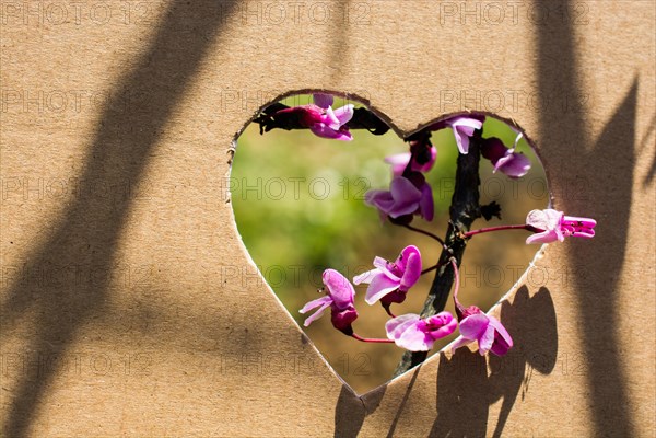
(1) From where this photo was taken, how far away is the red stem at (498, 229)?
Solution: 0.295 meters.
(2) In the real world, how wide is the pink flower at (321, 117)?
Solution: 0.009 meters.
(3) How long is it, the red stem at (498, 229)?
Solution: 0.015 meters.
